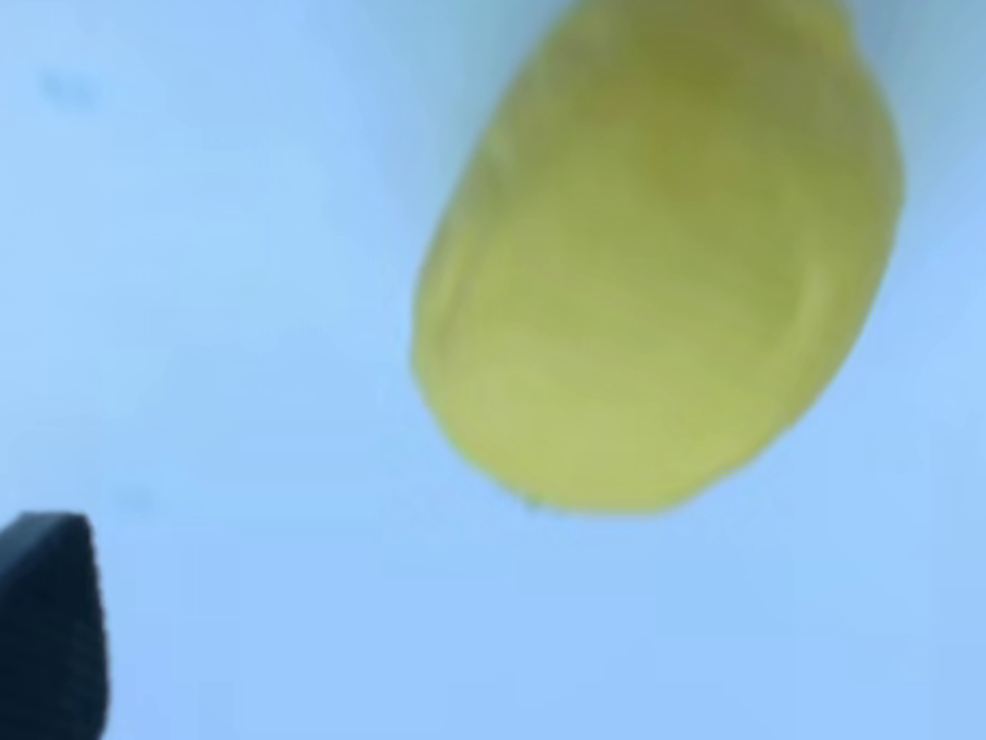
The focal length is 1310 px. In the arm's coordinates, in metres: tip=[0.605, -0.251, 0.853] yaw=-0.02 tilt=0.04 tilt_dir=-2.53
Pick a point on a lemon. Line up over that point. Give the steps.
Lemon: pixel (654, 269)
Spot straight below the gripper: (538, 231)
Gap right in the image ≈ 0.016 m
Gap up in the image ≈ -0.003 m
Image right, in the arm's axes = (cos(yaw), sin(yaw)) = (cos(-0.02), sin(-0.02)) = (1.000, -0.020)
Image up, in the arm's axes = (-sin(yaw), cos(yaw)) = (0.020, 1.000)
Move = gap right × image right + gap up × image up = 0.016 × (1.000, -0.020) + (-0.003) × (0.020, 1.000) = (0.016, -0.003) m
New position = tip + move = (0.605, -0.251) + (0.016, -0.003) = (0.621, -0.254) m
Distance to move = √(0.016² + (-0.003)²) = 0.016 m
Already lined up (within 0.02 m)? 0.016 < 0.02, so yes
